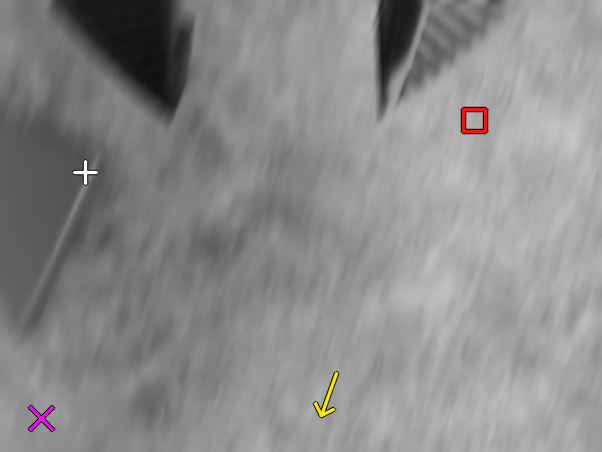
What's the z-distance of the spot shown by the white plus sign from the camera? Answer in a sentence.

The z-distance from the camera to the spot shown by the white plus sign is 16.4 cm.

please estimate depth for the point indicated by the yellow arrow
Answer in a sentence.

Seen from the camera, the point indicated by the yellow arrow lies at a depth of 16.6 cm.

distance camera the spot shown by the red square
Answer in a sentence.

As far as I can tell, the spot shown by the red square is 16.9 cm from the camera.

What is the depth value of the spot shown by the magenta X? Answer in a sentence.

From where the picture was taken, the spot shown by the magenta X is about 16.9 cm away.

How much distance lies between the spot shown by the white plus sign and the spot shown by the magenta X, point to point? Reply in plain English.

Straight-line distance, the spot shown by the white plus sign to the spot shown by the magenta X: 6.3 cm.

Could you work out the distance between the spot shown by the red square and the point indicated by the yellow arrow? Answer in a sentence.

The distance separating the spot shown by the red square and the point indicated by the yellow arrow is roughly 8.5 cm.

